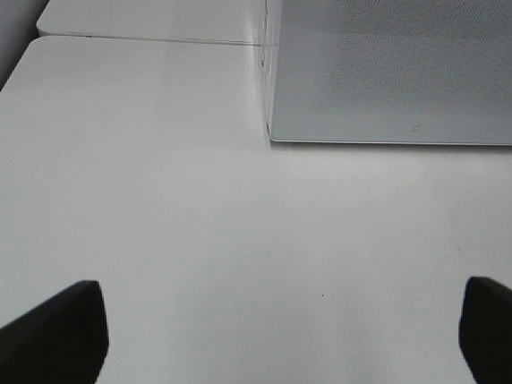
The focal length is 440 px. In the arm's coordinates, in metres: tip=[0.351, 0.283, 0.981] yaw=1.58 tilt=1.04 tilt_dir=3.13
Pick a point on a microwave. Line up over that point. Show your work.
Microwave: pixel (422, 72)
Going straight down, the gripper lands: below the picture
Offset right in the picture ≈ 0.158 m
Offset up in the picture ≈ 0.347 m
Picture right, in the arm's axes = (cos(yaw), sin(yaw)) = (cos(1.58), sin(1.58)) = (-0.009, 1.000)
Picture up, in the arm's axes = (-sin(yaw), cos(yaw)) = (-1.000, -0.009)
Move = offset right × picture right + offset up × picture up = 0.158 × (-0.009, 1.000) + 0.347 × (-1.000, -0.009) = (-0.348, 0.155) m
New position = tip + move = (0.351, 0.283) + (-0.348, 0.155) = (0.003, 0.438) m
Length of the move = √((-0.348)² + 0.155²) = 0.381 m
Lined up before the move (within 0.02 m)? 0.381 ≥ 0.02, so no
